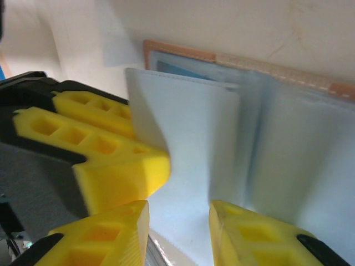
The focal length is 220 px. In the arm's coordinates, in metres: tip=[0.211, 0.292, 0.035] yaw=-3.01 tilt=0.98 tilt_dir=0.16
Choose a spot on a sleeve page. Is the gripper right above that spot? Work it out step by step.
Sleeve page: pixel (194, 150)
Where the gripper would land: (201, 199)
Offset right in the picture ≈ -0.003 m
Offset up in the picture ≈ 0.027 m
Picture right, in the arm's axes = (cos(yaw), sin(yaw)) = (cos(-3.01), sin(-3.01)) = (-0.991, -0.131)
Picture up, in the arm's axes = (-sin(yaw), cos(yaw)) = (0.131, -0.991)
Move = offset right × picture right + offset up × picture up = -0.003 × (-0.991, -0.131) + 0.027 × (0.131, -0.991) = (0.007, -0.026) m
Goal = tip + move = (0.211, 0.292) + (0.007, -0.026) = (0.218, 0.266) m
Length of the move = √(0.007² + (-0.026)²) = 0.027 m
Lined up (within 0.02 m)? 0.027 ≥ 0.02, so no
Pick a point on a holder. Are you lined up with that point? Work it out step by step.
Holder: pixel (183, 52)
Where the gripper would land: (201, 199)
Offset right in the picture ≈ -0.032 m
Offset up in the picture ≈ 0.060 m
Picture right, in the arm's axes = (cos(yaw), sin(yaw)) = (cos(-3.01), sin(-3.01)) = (-0.991, -0.131)
Picture up, in the arm's axes = (-sin(yaw), cos(yaw)) = (0.131, -0.991)
Move = offset right × picture right + offset up × picture up = -0.032 × (-0.991, -0.131) + 0.060 × (0.131, -0.991) = (0.040, -0.055) m
Goal = tip + move = (0.211, 0.292) + (0.040, -0.055) = (0.251, 0.237) m
Length of the move = √(0.040² + (-0.055)²) = 0.068 m
Lined up (within 0.02 m)? 0.068 ≥ 0.02, so no
